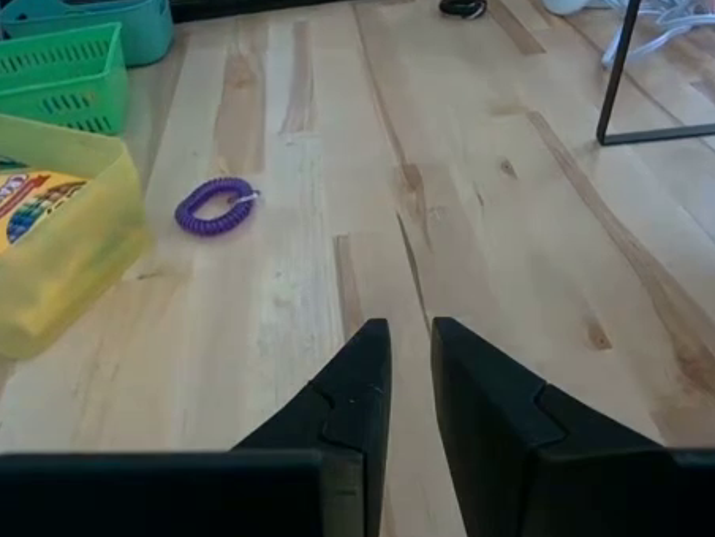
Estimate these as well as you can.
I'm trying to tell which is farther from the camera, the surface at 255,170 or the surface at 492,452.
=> the surface at 255,170
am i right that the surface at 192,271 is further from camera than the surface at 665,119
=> no
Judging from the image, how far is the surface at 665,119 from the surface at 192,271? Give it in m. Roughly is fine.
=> 0.36m
